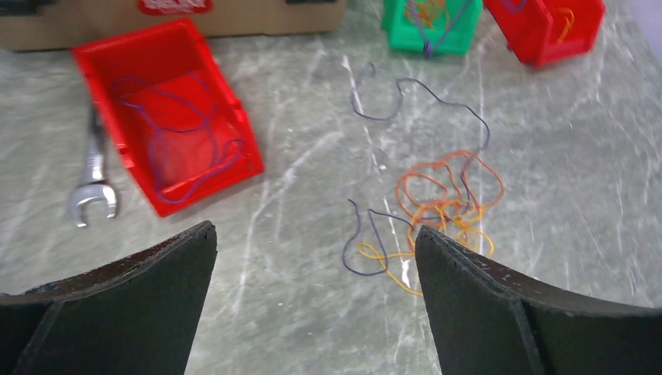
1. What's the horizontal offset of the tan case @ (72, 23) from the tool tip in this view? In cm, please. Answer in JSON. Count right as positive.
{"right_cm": -28.2}
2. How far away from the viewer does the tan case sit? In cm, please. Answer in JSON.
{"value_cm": 36.8}
